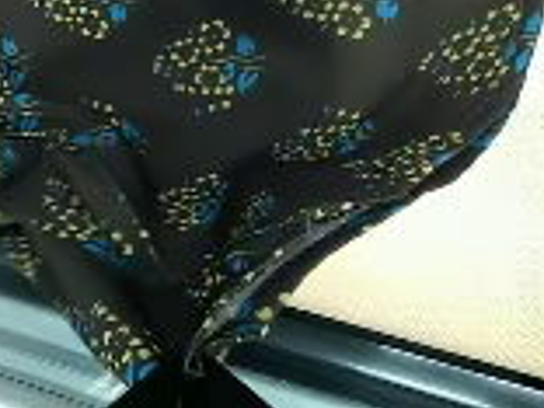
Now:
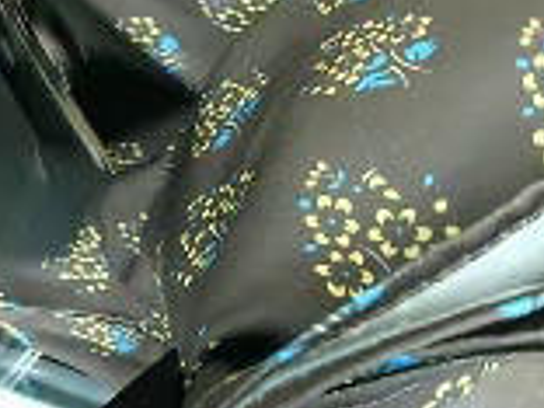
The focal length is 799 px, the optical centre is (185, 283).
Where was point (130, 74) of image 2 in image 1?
out of view
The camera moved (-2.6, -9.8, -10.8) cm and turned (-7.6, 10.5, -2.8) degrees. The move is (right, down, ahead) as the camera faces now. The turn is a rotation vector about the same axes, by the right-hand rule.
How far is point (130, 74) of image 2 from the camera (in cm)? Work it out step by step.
Same point in image 1: out of view, so can't triangulate
Depth ≈ 33.7 cm
